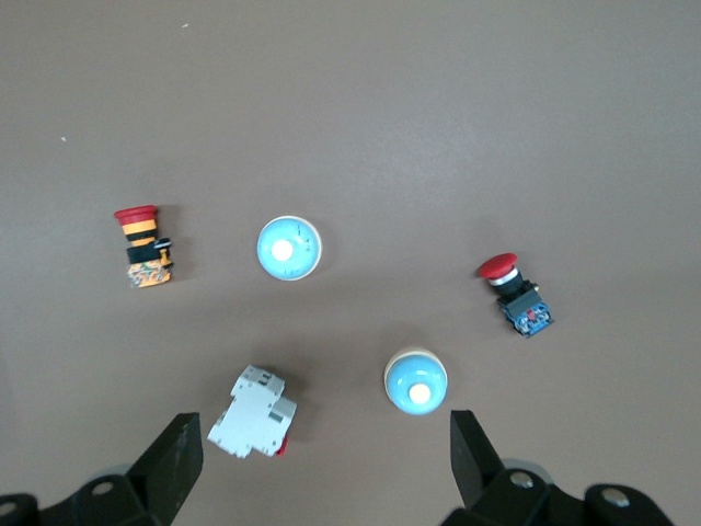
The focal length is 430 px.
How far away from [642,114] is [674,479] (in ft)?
1.250

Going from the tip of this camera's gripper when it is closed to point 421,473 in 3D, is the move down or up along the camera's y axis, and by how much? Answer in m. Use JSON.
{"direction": "down", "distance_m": 0.166}

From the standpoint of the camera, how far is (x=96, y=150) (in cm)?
42.5

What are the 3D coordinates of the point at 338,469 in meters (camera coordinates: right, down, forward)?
(-0.015, 0.222, 0.457)

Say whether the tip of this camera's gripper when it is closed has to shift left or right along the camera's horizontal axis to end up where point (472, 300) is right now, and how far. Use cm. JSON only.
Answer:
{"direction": "right", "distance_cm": 13.3}

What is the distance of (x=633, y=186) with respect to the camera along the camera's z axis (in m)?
0.414

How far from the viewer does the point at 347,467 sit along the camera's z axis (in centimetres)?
45.6

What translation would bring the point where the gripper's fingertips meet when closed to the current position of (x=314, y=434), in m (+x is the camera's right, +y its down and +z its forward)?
(-0.030, 0.122, 0.289)

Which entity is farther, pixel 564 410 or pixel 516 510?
pixel 564 410

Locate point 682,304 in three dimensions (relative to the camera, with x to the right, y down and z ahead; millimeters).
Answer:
(335, 40, 426)

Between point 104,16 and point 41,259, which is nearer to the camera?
point 104,16

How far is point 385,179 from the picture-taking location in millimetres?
421

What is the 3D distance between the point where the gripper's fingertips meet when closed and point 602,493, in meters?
0.096

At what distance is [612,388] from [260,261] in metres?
0.386

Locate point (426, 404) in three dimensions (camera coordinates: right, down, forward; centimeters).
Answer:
(7.1, 13.4, 40.6)

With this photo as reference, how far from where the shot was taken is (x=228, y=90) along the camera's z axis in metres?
0.415

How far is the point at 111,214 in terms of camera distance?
17.00 inches

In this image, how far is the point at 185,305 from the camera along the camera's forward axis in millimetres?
441

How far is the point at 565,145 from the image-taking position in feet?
1.351

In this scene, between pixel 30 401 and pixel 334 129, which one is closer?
pixel 334 129

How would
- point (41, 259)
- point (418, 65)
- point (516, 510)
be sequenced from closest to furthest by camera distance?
point (516, 510) → point (418, 65) → point (41, 259)

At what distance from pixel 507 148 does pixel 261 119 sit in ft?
0.800

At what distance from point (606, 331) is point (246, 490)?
1.372 feet

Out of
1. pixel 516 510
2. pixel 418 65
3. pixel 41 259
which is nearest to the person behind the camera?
pixel 516 510

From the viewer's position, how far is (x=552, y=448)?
0.447 m

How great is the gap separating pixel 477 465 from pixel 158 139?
1.389 ft

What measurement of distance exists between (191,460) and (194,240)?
0.324m
